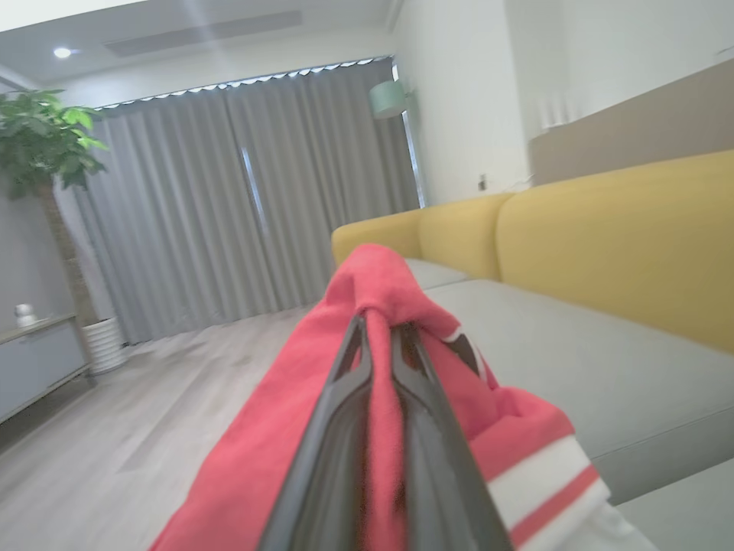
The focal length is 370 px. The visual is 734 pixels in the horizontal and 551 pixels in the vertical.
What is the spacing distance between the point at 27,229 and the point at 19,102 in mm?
826

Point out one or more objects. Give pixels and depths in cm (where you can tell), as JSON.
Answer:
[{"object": "garment", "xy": [273, 459]}, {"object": "potted plant", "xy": [36, 145], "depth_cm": 241.5}]

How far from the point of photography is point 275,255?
3.531 metres

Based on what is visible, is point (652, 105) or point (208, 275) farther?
point (208, 275)

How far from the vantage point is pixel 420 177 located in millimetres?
3482

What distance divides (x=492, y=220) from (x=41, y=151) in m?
2.823

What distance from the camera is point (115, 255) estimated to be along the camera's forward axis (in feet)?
11.046

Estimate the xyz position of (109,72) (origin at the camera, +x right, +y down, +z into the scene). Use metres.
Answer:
(-2.142, -1.695, 3.180)

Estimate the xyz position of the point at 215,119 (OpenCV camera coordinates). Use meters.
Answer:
(-1.318, -1.363, 3.349)

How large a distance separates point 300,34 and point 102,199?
2.238 m

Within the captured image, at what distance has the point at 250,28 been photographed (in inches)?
122.77

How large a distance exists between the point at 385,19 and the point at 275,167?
162.2 centimetres

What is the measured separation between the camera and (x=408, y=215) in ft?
9.083

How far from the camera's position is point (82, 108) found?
2.792 metres

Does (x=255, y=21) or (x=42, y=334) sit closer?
(x=42, y=334)

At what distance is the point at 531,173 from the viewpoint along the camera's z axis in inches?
67.66

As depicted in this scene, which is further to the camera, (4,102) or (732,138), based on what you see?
(4,102)

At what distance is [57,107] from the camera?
8.366ft
